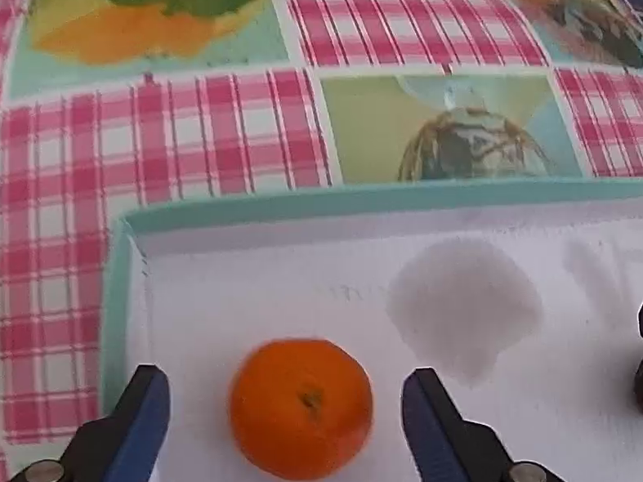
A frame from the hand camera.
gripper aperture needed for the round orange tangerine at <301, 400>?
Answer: I'd estimate 3.6 cm.
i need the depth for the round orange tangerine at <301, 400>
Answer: It's about 11.5 cm away.
